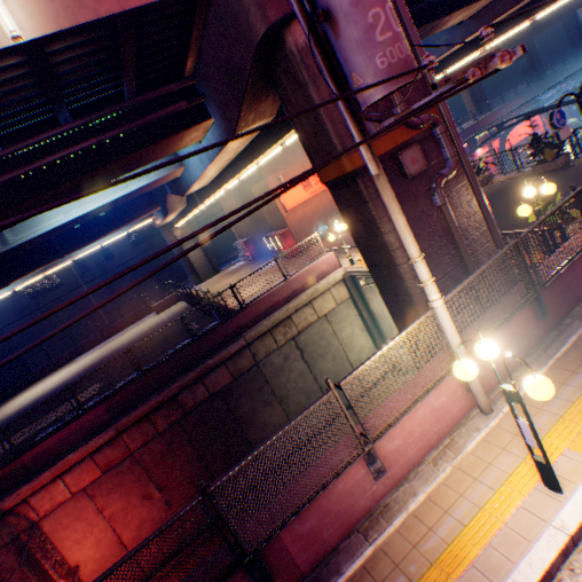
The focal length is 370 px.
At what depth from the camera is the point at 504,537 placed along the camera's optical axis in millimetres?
5157

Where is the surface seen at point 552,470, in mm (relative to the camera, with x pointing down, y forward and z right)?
(2291, 5220, 3372)

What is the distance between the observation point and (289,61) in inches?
281

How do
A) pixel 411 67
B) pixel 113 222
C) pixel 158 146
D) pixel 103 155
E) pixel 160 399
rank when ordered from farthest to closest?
1. pixel 113 222
2. pixel 160 399
3. pixel 158 146
4. pixel 103 155
5. pixel 411 67

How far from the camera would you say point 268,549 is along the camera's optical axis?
5559 millimetres

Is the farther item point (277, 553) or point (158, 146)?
point (158, 146)

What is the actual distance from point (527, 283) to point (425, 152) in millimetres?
3463

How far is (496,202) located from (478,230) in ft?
28.2

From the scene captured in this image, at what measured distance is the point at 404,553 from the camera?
552 centimetres

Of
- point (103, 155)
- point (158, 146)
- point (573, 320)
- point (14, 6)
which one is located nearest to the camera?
point (14, 6)

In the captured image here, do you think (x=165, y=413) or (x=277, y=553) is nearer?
(x=277, y=553)

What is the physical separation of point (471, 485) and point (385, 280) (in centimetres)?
445

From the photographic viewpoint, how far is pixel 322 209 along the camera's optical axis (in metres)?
26.8

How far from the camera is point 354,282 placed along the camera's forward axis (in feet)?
59.4

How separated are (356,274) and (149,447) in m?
11.5

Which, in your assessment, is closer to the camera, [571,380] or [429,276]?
[429,276]

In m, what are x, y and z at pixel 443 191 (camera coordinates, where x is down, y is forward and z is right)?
(-2.34, 8.62, 3.52)

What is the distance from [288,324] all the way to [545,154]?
13.2 m

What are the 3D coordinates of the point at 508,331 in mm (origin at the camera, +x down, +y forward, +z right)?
(739, 7466, 4153)

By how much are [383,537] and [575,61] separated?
61.8 m

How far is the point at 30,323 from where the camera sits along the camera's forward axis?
2.35 metres

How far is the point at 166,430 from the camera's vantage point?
1516cm

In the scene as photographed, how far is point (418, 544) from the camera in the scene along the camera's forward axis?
5.54 metres
